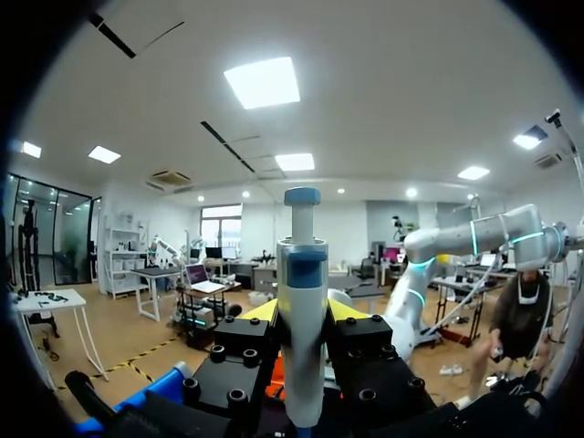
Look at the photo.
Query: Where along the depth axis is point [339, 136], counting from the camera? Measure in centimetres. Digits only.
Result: 236.3
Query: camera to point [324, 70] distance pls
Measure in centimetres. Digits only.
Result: 124.3
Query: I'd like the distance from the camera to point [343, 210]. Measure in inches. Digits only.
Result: 213.2
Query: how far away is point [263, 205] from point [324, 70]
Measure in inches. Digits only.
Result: 183.5
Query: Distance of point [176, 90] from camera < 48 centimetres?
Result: No.
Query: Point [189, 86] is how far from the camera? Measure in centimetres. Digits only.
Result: 120.0
